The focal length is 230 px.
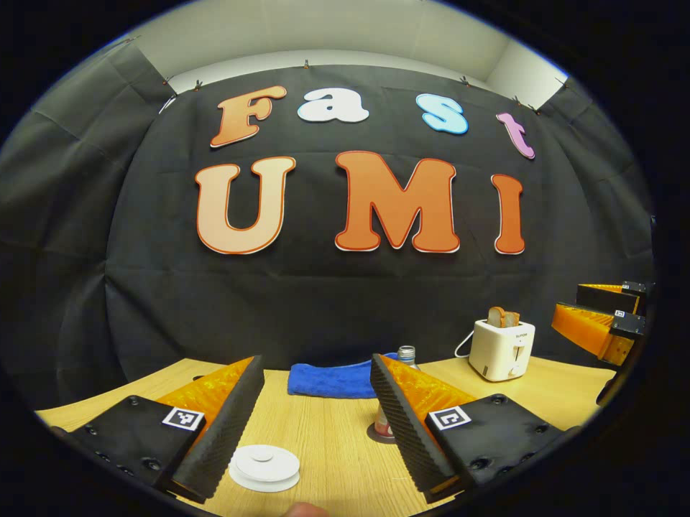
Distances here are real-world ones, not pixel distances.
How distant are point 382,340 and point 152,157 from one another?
1075mm

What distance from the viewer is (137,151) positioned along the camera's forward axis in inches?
20.02

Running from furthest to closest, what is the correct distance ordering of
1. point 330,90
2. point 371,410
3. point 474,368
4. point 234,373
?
point 330,90 > point 474,368 > point 371,410 > point 234,373

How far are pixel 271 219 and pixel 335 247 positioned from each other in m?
0.200

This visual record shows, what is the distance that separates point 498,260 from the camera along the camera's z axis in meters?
0.624

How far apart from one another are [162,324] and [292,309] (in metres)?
0.447

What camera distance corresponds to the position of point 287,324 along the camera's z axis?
0.606m

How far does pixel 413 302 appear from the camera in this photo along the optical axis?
617 millimetres

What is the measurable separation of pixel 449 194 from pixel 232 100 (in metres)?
0.881

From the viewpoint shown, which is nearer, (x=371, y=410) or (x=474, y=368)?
(x=371, y=410)

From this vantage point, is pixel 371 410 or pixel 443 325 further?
pixel 443 325

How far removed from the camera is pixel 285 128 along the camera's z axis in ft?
2.018

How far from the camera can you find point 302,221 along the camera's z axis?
23.92 inches

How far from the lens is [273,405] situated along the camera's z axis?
0.395m

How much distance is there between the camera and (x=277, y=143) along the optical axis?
24.13 inches

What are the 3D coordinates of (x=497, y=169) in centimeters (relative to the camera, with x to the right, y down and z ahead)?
(55.0, -34.9, 62.2)

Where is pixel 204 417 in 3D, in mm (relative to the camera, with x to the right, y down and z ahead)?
(-52, 72, 56)

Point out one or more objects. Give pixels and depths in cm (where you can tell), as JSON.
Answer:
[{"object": "wooden table", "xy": [326, 438]}, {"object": "dark coaster", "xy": [374, 434]}, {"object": "white lidded teacup", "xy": [264, 464]}, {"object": "clear water bottle", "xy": [406, 352]}, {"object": "white toaster", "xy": [503, 350]}, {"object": "folded blue towel", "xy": [332, 381], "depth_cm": 49.2}]
